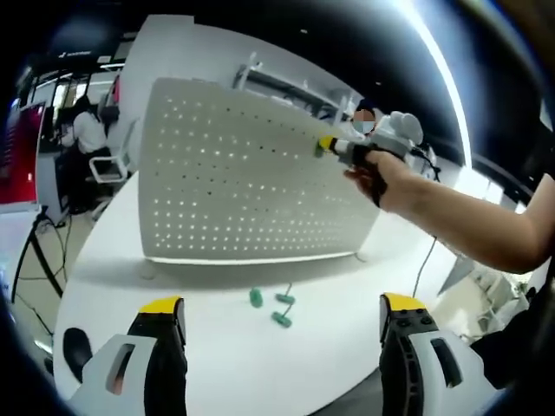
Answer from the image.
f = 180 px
Query: The white round table at (217, 347) and the spot at (332, 75): which one is nearer to the camera?
a: the spot at (332, 75)
b: the white round table at (217, 347)
Result: b
Query: Tell me the distance between the camera and the white perforated metal mounting plate at (251, 173).
a: 343mm
b: 1119mm
c: 190mm
d: 620mm
Result: a
Query: So how much further back is the spot at (274, 120) than the spot at (195, 338), then?
a: 152mm
b: 75mm
c: 107mm
Result: b
Query: Report the point-to-point distance between the white round table at (217, 347) and the spot at (189, 114).
a: 1013mm
b: 1648mm
c: 383mm
d: 623mm
Result: c
